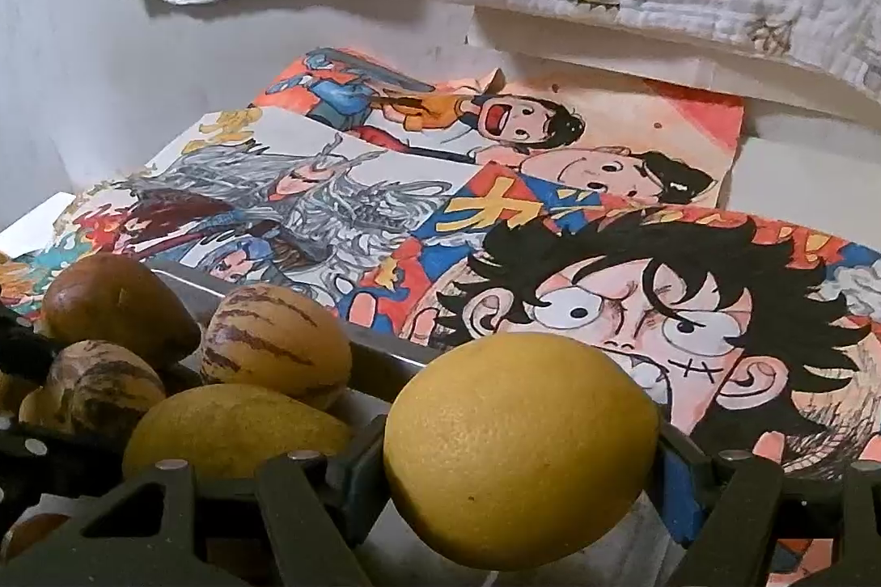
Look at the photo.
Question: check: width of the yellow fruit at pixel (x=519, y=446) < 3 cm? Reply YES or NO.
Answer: NO.

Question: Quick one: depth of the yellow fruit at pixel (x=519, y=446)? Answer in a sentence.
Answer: The z-distance from the camera to the yellow fruit at pixel (x=519, y=446) is 10.3 cm.

